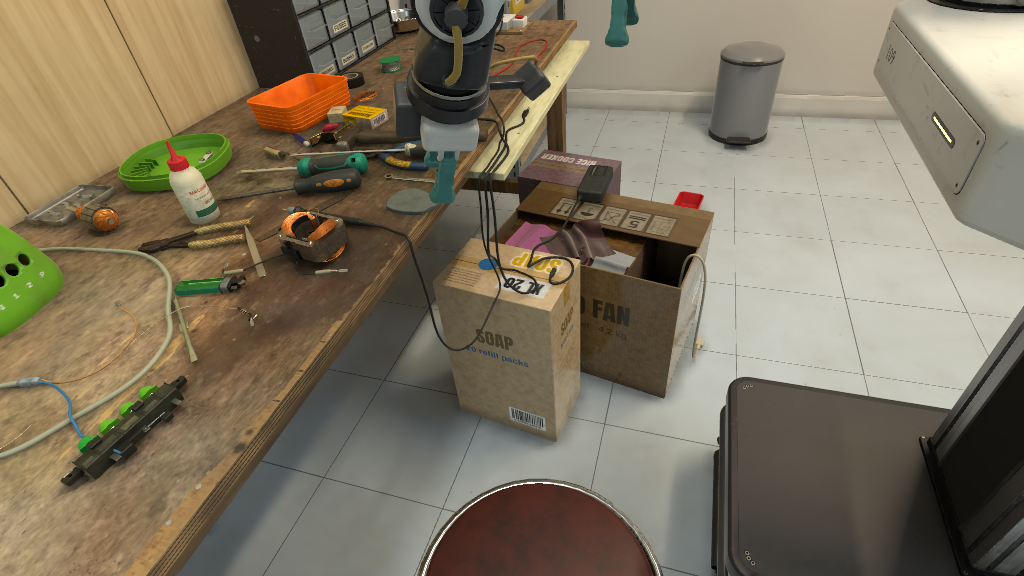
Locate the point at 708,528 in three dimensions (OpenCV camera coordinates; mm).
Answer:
(397, 485, 1084)

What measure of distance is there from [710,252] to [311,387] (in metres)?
1.484

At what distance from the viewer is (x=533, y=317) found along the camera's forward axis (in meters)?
1.030

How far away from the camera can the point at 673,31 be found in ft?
8.121

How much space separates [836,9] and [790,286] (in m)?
1.412

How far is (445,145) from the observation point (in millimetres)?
460

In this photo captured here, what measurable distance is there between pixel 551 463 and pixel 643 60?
210.1 cm

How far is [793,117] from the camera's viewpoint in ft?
8.302

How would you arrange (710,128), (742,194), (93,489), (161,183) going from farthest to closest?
1. (710,128)
2. (742,194)
3. (161,183)
4. (93,489)

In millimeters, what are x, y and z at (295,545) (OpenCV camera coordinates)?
(-454, 539, 1125)

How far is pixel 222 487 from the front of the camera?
45.7 centimetres

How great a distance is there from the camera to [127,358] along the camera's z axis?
0.578 meters

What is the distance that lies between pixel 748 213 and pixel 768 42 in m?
0.817

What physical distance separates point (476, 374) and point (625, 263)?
42.6 cm

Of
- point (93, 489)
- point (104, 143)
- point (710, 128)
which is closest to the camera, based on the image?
point (93, 489)

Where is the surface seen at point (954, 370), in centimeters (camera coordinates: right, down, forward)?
(110.1, 20.5, 133.5)

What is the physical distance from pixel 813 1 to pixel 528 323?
2139 millimetres

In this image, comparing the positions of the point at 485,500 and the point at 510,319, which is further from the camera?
the point at 510,319

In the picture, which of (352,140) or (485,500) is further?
(352,140)

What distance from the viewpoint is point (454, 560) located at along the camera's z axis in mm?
632

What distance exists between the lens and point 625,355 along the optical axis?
4.299ft

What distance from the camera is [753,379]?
1057 millimetres

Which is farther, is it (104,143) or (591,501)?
(104,143)
